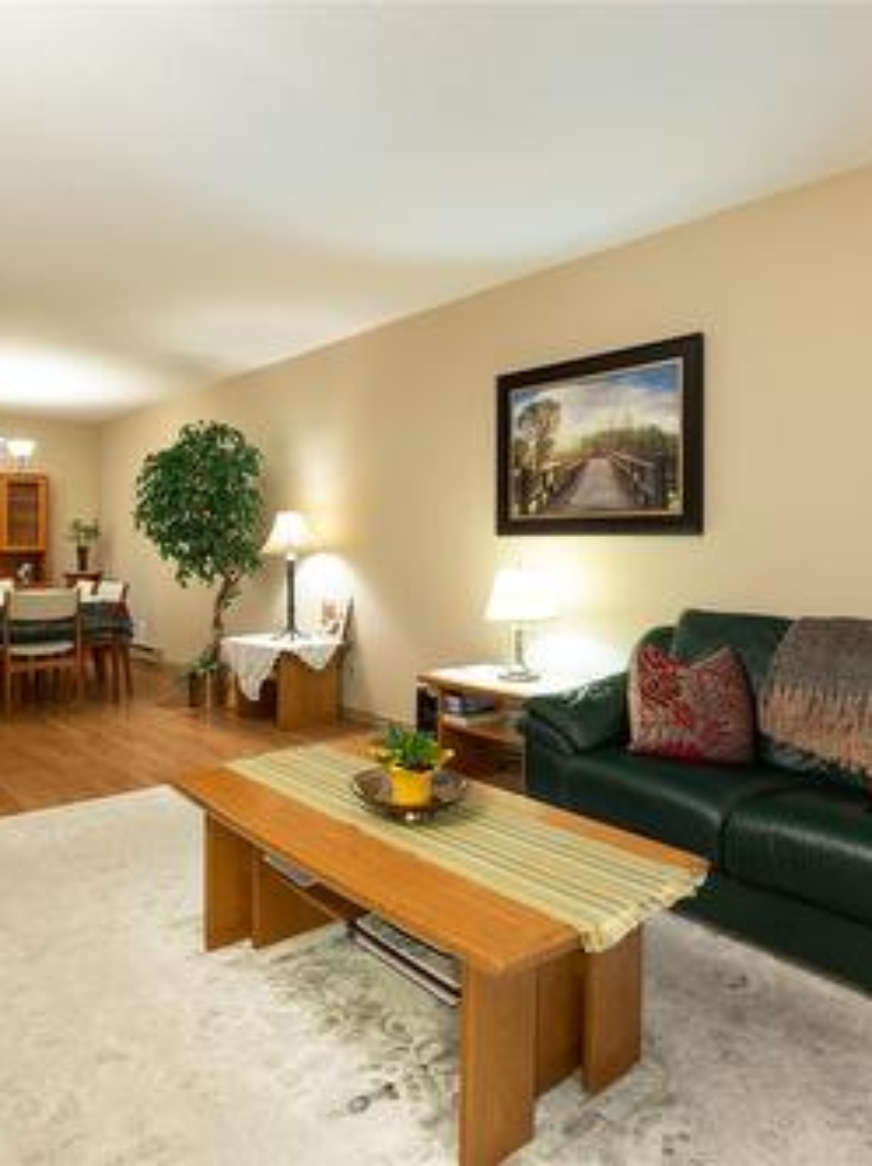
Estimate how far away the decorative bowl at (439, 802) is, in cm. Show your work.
Endpoints: (352, 790), (465, 797)
Physical span ~ 29.6 cm
Apparent span = sqrt((465 - 352)**2 + (797 - 790)**2) = 113 px
Focal length ~ 810 px
Depth = focal length * physical span / apparent span = 810 * 29.6 / 113 = 212.2 cm
